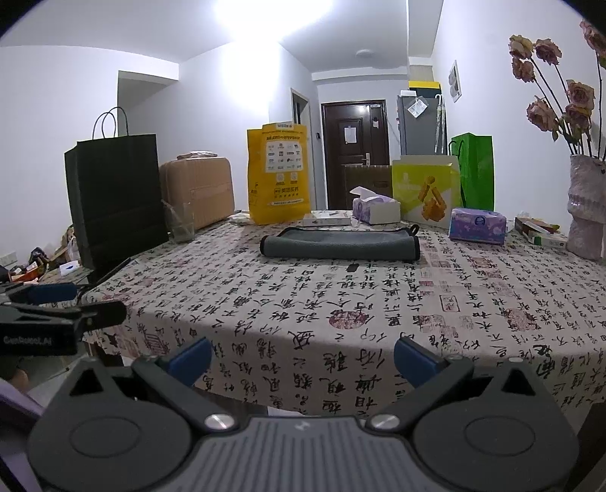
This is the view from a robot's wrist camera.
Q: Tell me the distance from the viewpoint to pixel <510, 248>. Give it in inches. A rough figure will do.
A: Roughly 20 inches.
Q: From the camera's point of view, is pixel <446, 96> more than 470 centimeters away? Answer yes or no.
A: No.
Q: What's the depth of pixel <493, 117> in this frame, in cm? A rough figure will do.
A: Roughly 119 centimeters.
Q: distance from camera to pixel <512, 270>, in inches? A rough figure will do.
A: Roughly 15 inches.
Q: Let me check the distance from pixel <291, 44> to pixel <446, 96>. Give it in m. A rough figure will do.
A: Roughly 2.18 meters.
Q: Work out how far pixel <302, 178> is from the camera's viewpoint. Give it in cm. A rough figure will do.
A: Roughly 84 centimeters.
